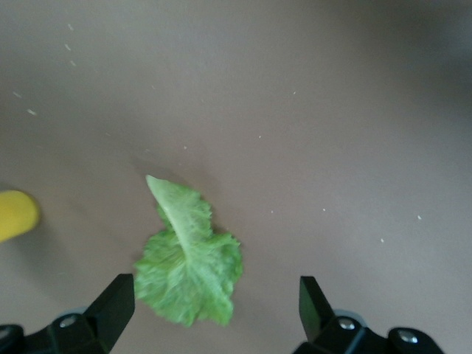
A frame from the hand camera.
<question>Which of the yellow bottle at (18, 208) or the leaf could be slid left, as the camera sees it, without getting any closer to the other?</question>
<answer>the yellow bottle</answer>
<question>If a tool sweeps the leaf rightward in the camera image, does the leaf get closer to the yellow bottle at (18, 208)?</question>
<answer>no</answer>
